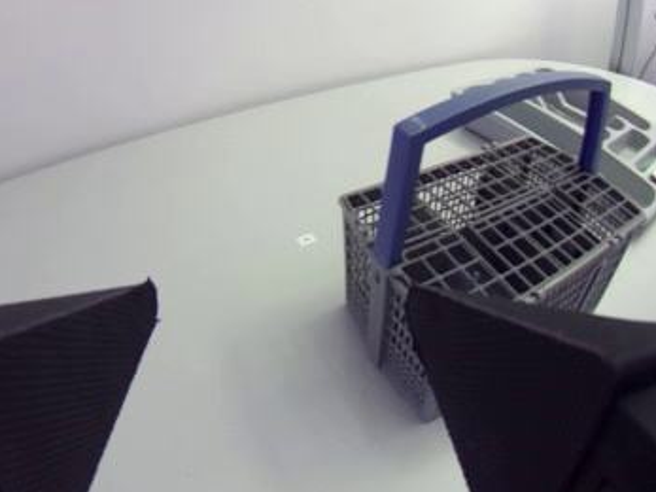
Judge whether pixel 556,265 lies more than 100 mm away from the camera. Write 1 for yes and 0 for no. 1
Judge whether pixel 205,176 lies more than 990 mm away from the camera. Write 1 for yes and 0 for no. 0
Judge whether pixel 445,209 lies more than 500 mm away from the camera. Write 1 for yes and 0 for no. 0
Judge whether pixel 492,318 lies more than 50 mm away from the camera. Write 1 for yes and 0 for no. 1
